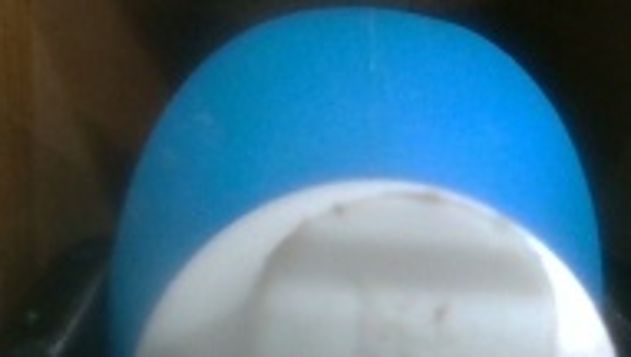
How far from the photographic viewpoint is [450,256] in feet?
0.205

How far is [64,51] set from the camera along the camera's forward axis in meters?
0.111

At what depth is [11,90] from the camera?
91mm

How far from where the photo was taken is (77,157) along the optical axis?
0.104m

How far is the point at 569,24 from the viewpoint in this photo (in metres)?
0.141

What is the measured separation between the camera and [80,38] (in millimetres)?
119

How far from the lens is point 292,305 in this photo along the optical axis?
61mm

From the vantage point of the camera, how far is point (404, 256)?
2.45 inches

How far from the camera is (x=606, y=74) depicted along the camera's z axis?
13.1cm
